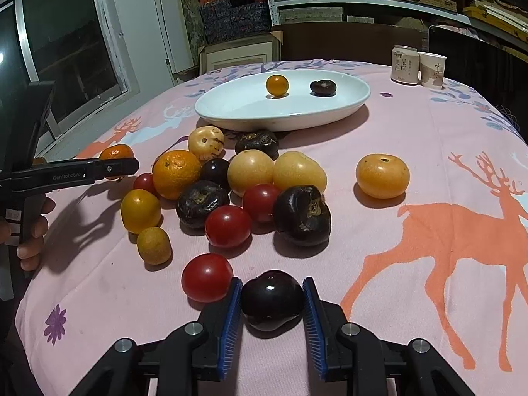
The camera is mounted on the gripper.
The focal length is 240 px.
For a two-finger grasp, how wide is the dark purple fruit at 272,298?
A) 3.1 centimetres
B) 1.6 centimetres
A
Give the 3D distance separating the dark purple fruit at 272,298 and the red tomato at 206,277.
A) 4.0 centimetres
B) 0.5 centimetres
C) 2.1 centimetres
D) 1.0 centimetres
A
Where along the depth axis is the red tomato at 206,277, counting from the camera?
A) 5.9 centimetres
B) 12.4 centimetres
B
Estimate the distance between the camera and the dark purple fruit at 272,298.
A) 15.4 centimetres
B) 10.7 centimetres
B
